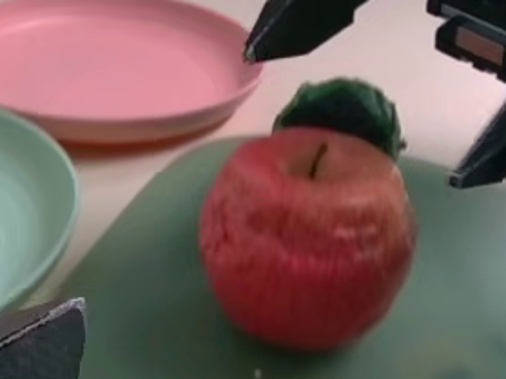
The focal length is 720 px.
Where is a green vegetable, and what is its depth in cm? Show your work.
Position in the image: (341, 107)
Edge pixels: (292, 98), (400, 124)
Size in the image = sqrt((400 - 292)^2 + (124 - 98)^2) = 111 px
Actual size ≈ 4.8 cm
Distance = focal length * actual size / size in the image = 720 * 4.8 / 111 = 31.1 cm
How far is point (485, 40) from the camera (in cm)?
23.9
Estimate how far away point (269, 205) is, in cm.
22.1
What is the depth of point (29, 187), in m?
0.319
